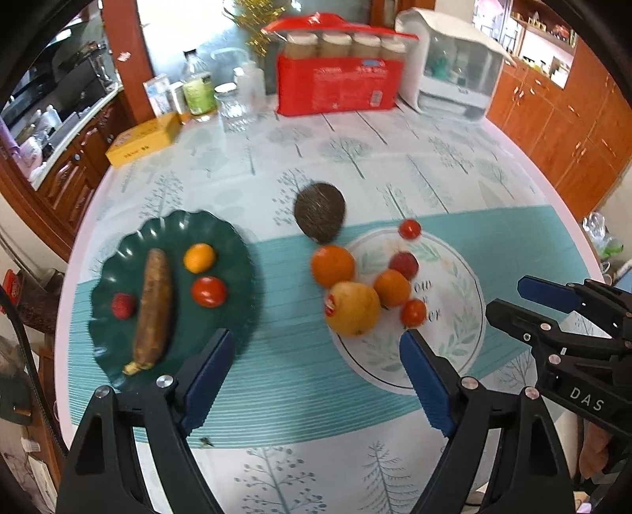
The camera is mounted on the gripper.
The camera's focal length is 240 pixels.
Operator: From this vantage point, how far off is the surface at (391, 432)?
Robot: 0.189 m.
Operator: Ranking the surface at (425, 301) and the surface at (322, 77) by distance from the camera, which comes out farther?
Robot: The surface at (322, 77).
Operator: What distance is there between the surface at (391, 432) and the surface at (239, 454)?
Robot: 0.151 m.
